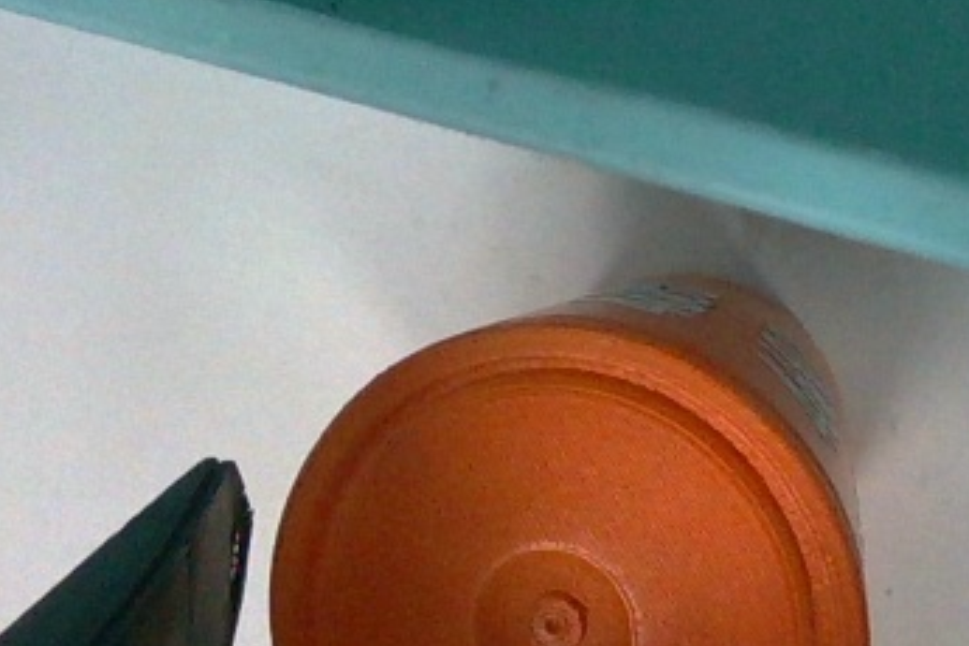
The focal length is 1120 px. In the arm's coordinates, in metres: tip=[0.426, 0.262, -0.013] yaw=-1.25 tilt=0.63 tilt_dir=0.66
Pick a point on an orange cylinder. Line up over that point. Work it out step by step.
Orange cylinder: at (571, 610)
Spot straight below the gripper: (646, 469)
Gap right in the picture ~ -0.003 m
Gap up in the picture ~ -0.009 m
Picture right, in the arm's axes = (cos(yaw), sin(yaw)) = (cos(-1.25), sin(-1.25)) = (0.315, -0.949)
Picture up, in the arm's axes = (-sin(yaw), cos(yaw)) = (0.949, 0.315)
Move = gap right * picture right + gap up * picture up = -0.003 * (0.315, -0.949) + (-0.009) * (0.949, 0.315) = (-0.009, 0.000) m
New position = tip + move = (0.426, 0.262) + (-0.009, 0.000) = (0.417, 0.262) m
Length of the move = sqrt((-0.009)**2 + 0.000**2) = 0.009 m
Already lined up (within 0.02 m)? 0.009 < 0.02, so yes
